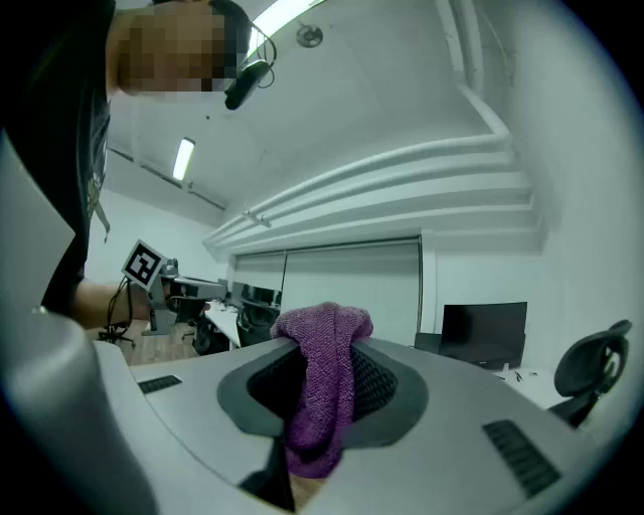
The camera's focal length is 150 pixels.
Question: Give me the depth of the surface at x=247, y=253. Write numbers in words.
Answer: two hundred eighty-one centimetres

Question: Measured from the camera, is the surface at x=255, y=337 farther than the surface at x=222, y=165? Reply YES or NO.
Answer: NO

Question: Looking at this photo, what's the depth of the surface at x=195, y=212? Write numbers in words.
Answer: two hundred seventy-nine centimetres

